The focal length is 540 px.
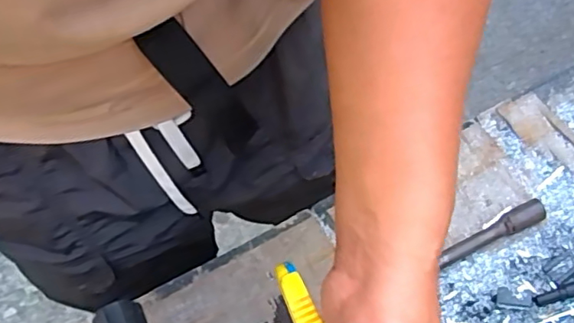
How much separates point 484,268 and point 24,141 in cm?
40.6

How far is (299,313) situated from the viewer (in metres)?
0.33

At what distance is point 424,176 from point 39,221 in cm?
40.8

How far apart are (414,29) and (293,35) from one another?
10.59 inches

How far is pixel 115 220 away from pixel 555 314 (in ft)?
1.44

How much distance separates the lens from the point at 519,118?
0.56 meters

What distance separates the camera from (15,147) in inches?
20.41

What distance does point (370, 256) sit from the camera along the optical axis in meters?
0.28

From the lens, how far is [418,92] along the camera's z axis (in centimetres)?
28.8

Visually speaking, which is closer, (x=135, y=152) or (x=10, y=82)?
(x=10, y=82)

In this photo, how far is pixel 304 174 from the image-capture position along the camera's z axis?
2.131 ft

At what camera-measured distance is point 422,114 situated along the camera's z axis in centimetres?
28.7

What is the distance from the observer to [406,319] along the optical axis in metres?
0.26

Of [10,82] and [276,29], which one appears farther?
[276,29]

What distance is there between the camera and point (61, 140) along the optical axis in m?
0.51

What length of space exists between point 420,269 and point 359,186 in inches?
2.24

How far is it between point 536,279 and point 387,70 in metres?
0.30

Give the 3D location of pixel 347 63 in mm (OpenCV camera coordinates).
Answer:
(36, -53, 306)

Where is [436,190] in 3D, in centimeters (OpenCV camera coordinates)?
(8.1, 1.5, 28.0)

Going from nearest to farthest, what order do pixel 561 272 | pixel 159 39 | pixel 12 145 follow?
pixel 159 39, pixel 561 272, pixel 12 145

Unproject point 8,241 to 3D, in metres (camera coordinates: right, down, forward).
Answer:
(-0.266, 0.085, 0.620)

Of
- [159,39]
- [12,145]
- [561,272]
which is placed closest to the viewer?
[159,39]
